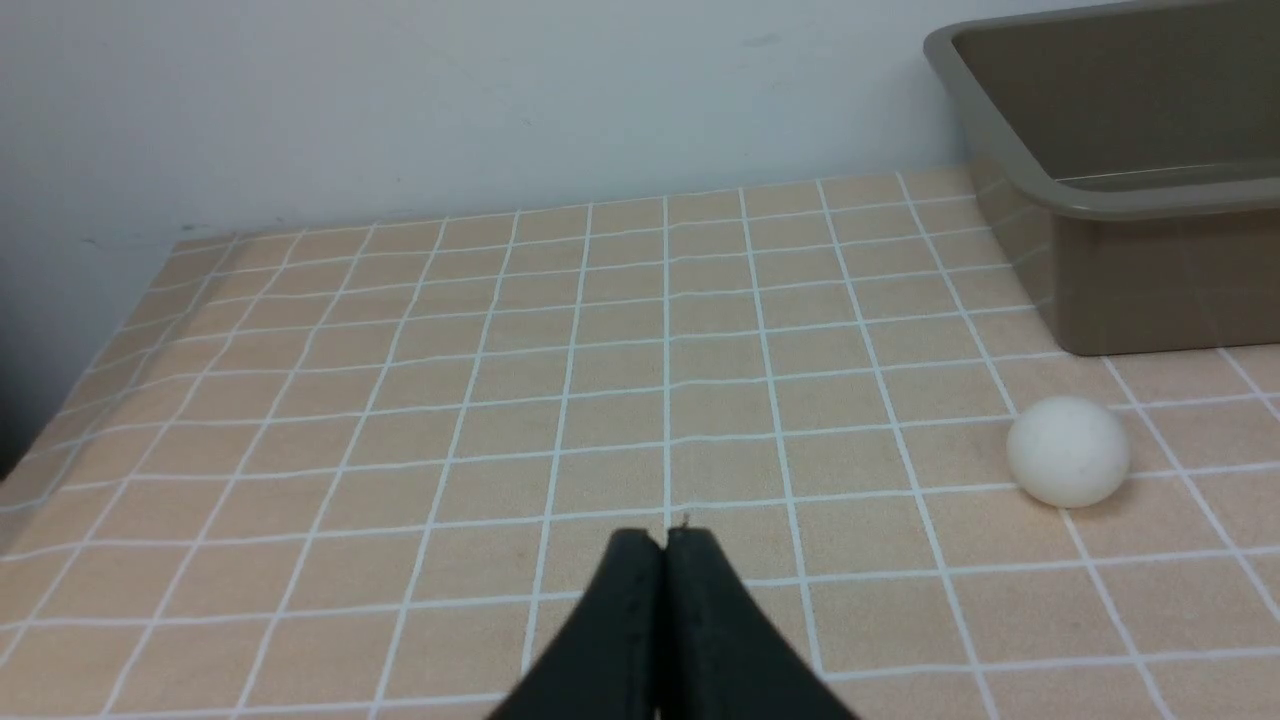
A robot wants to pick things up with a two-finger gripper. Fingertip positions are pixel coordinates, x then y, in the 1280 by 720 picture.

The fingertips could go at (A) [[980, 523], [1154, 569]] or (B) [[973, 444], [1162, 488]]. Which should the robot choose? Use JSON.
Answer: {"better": "B", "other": "misses"}

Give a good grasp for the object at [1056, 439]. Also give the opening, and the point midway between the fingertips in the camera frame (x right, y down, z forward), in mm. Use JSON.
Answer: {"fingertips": [[942, 440], [1198, 508]], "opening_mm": 88, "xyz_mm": [154, 37, 335]}

